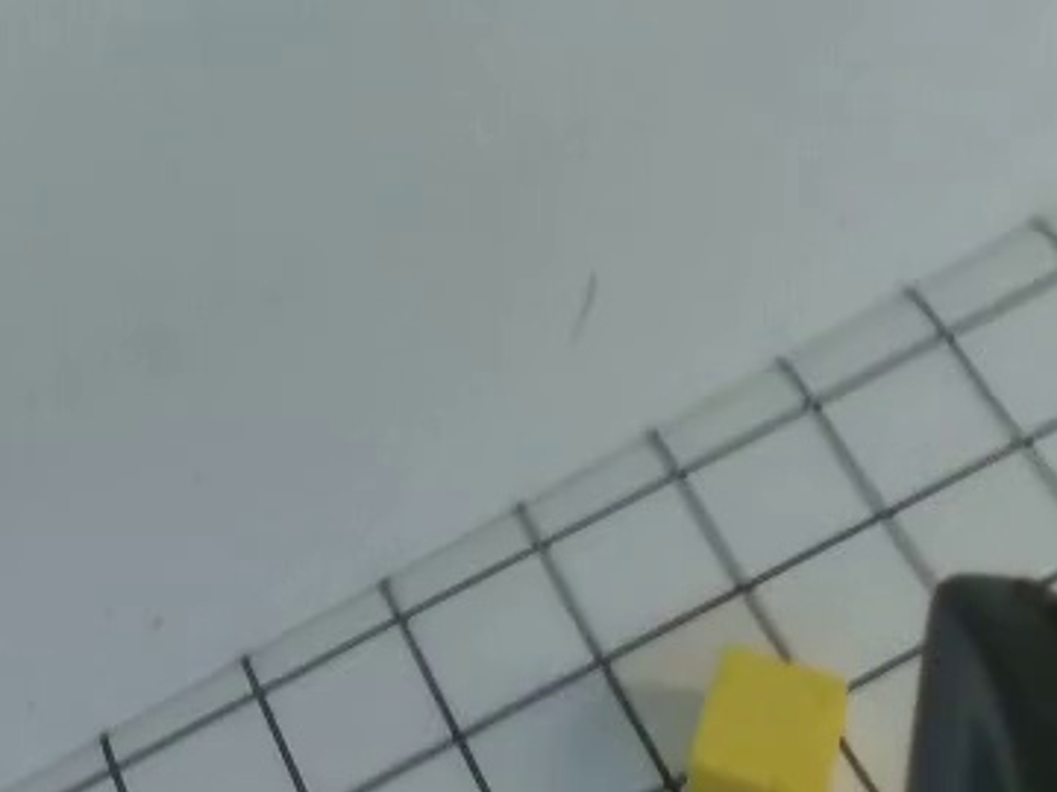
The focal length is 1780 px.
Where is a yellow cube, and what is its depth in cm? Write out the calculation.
Location: (764, 743)
Edge pixels: (700, 723), (835, 762)
Span in the image = sqrt((835 - 700)^2 + (762 - 723)^2) = 141 px
Actual span: about 3.8 cm
Distance = focal length * actual span / span in the image = 1780 * 3.8 / 141 = 48.0 cm
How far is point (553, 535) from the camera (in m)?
0.573
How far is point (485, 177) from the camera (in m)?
0.429
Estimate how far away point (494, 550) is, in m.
0.570
